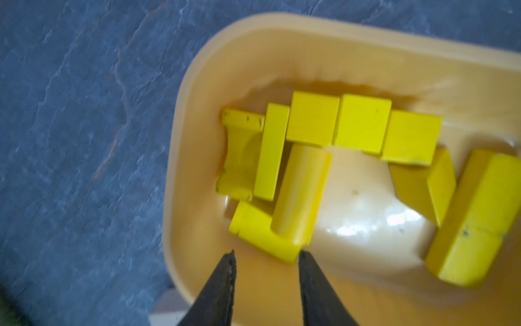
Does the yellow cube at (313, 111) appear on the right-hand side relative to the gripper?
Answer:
Yes.
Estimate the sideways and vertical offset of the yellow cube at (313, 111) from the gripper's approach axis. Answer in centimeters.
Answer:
It's 3.2 cm to the right and 6.1 cm up in the gripper's frame.
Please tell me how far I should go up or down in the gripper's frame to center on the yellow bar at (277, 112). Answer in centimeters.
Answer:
The TCP, moving up or down in the gripper frame to center on the yellow bar at (277, 112), needs to go 6.0 cm up.
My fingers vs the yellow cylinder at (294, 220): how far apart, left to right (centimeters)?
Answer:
2.1 cm to the right.
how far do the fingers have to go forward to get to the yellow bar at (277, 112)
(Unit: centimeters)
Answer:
Roughly 5.7 cm ahead of the tips.
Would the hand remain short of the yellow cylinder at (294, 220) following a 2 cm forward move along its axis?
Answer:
Yes.
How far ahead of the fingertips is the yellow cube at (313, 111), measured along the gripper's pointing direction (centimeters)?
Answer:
I'd say 5.5 cm.
